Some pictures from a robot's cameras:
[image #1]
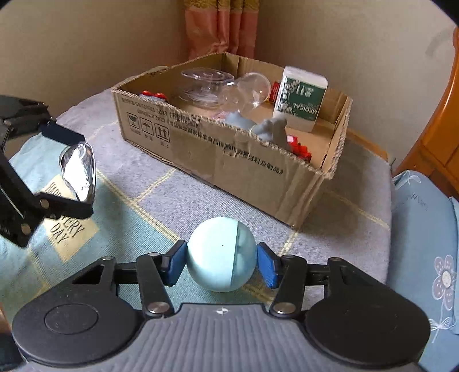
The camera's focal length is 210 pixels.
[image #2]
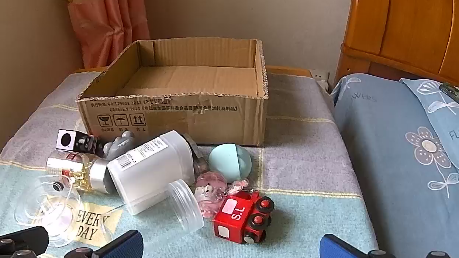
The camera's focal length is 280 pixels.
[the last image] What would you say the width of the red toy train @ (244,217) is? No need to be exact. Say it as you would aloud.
Five centimetres.

